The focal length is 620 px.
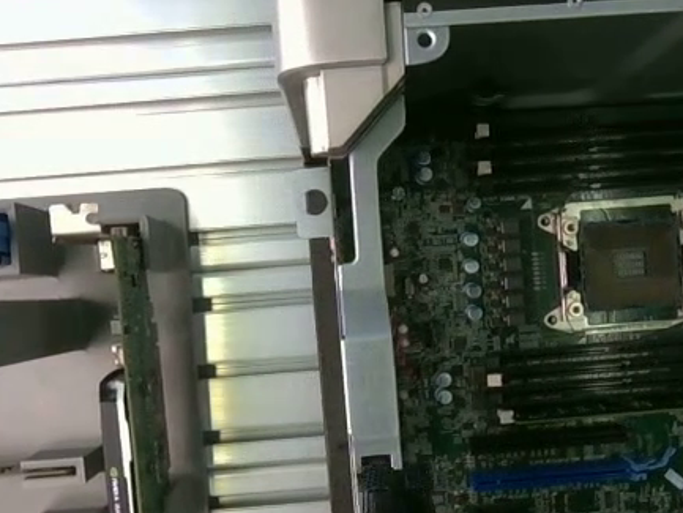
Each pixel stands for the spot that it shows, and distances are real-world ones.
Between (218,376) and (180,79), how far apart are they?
0.581ft

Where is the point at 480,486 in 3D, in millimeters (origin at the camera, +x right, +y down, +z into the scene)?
(79, 130, 341)

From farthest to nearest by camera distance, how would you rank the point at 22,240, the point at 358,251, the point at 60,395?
the point at 60,395 > the point at 22,240 > the point at 358,251

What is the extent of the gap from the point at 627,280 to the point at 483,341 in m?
0.09

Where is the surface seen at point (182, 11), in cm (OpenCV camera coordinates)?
(-9.4, -14.4, 37.8)

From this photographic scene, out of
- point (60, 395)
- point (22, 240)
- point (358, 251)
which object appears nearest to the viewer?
point (358, 251)

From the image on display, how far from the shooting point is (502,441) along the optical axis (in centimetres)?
34.3

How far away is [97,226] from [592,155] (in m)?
0.26

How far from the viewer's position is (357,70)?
207mm

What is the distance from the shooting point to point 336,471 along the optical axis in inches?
13.68

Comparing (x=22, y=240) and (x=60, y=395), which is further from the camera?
(x=60, y=395)

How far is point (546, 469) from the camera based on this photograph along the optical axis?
34.3cm

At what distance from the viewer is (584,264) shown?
0.35 m

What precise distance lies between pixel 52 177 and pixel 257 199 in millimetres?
123

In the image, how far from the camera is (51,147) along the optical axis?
37.7 cm

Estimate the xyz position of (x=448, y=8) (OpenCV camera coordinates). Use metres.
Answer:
(0.035, -0.081, 0.207)

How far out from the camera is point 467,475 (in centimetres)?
34.4

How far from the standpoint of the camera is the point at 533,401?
342 mm

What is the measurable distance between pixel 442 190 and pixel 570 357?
11.9 centimetres

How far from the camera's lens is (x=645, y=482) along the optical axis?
343 mm

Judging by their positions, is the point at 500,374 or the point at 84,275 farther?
the point at 84,275

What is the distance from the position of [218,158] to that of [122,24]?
0.320 feet

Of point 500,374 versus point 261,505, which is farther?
point 261,505
